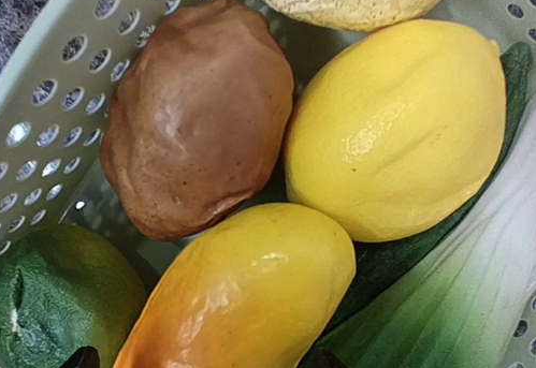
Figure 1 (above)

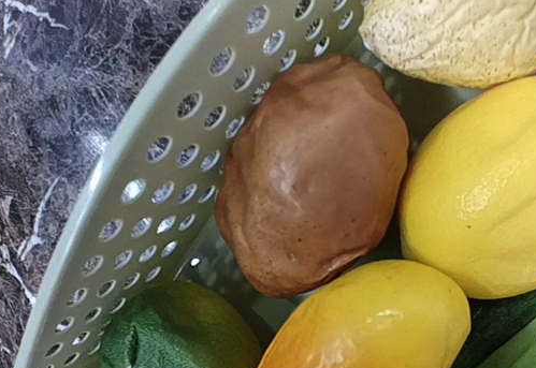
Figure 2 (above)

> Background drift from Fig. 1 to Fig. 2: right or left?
Right.
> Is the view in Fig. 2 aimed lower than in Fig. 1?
No.
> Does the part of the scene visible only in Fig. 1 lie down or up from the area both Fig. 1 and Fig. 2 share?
Down.
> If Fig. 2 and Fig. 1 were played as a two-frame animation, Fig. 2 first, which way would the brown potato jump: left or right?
Left.
